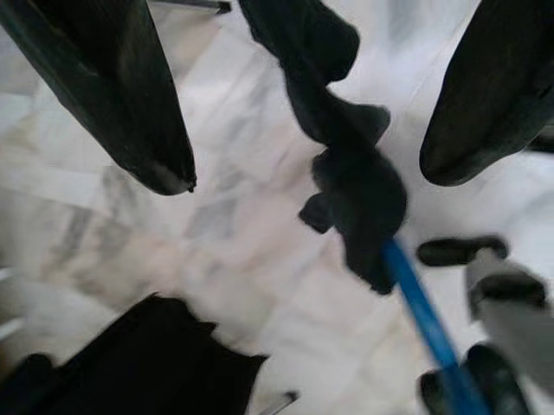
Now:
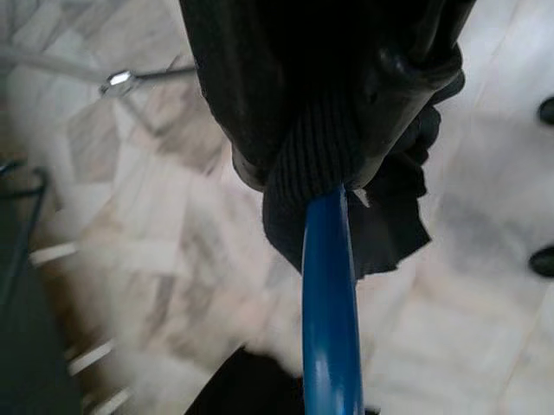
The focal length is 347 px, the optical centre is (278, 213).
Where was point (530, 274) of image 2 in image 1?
[416, 260]
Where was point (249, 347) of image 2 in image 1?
[161, 292]
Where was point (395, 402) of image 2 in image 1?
[284, 354]
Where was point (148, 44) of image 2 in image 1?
out of view
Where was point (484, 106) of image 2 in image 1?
[411, 108]
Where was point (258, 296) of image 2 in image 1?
[175, 243]
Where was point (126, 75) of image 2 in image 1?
out of view
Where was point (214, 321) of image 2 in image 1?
[127, 261]
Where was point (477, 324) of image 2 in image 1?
[364, 296]
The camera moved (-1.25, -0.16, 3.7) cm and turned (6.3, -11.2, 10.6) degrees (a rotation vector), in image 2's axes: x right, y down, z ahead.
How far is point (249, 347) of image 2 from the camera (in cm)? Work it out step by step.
In image 1: (161, 292)
Lens distortion: small
Corrected for the turn = (161, 292) rotated by (-6.3, 11.2, -10.6) degrees = (249, 343)
Shift in y = 343 − 347 = -4 px, too small to triangulate
Estimated depth ≈ 102.9 cm
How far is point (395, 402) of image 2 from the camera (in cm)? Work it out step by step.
In image 1: (284, 354)
Lens distortion: small
Corrected for the turn = (284, 354) rotated by (-6.3, 11.2, -10.6) degrees = (387, 395)
Shift in x = 387 − 395 = -8 px, too small to triangulate
Estimated depth ≈ 88.9 cm
